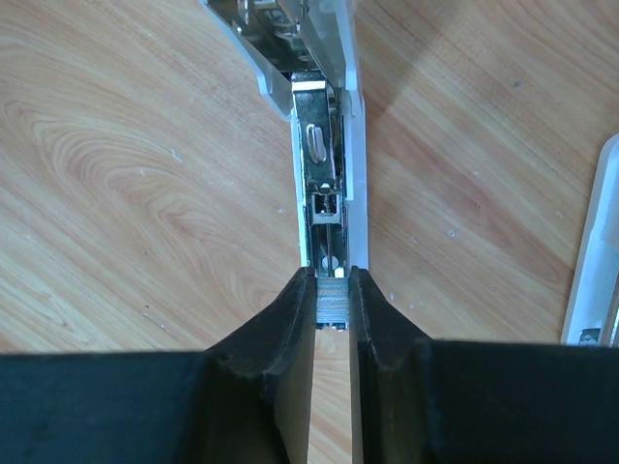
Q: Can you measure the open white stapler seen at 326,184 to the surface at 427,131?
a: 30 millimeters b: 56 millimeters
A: b
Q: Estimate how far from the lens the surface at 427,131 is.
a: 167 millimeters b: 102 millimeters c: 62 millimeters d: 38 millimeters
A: a
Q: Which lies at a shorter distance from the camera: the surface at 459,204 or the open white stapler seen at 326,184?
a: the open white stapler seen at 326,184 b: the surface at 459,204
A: a
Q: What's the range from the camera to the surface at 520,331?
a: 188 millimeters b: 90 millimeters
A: a
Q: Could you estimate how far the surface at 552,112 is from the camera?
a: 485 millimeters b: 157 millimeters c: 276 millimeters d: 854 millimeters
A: b
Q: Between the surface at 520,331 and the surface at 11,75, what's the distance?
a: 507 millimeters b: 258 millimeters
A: b
